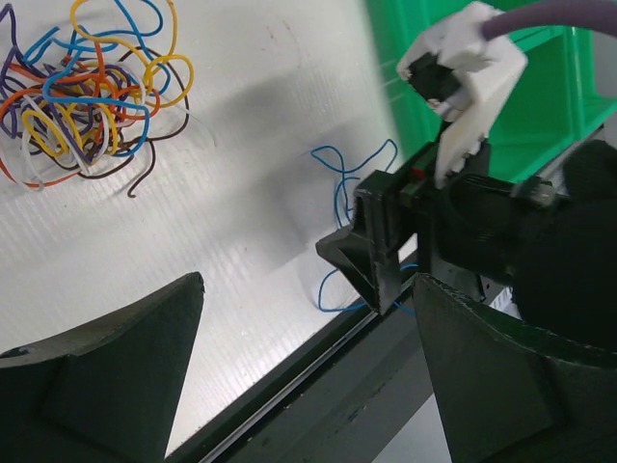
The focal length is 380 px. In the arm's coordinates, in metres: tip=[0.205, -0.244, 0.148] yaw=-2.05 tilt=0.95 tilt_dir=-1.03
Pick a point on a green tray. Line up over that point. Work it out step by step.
Green tray: pixel (553, 110)
Spot straight below the gripper: (192, 243)
Gap right in the image ≈ 0.364 m
Gap up in the image ≈ 0.121 m
Image right, in the arm's axes = (cos(yaw), sin(yaw)) = (cos(-2.05), sin(-2.05)) = (-0.461, -0.887)
Image up, in the arm's axes = (-sin(yaw), cos(yaw)) = (0.887, -0.461)
Move = gap right × image right + gap up × image up = 0.364 × (-0.461, -0.887) + 0.121 × (0.887, -0.461) = (-0.060, -0.379) m
Goal = tip + move = (0.205, -0.244) + (-0.060, -0.379) = (0.145, -0.623) m
Distance to move = √((-0.060)² + (-0.379)²) = 0.384 m
Lined up to begin with (within 0.02 m)? 0.384 ≥ 0.02, so no
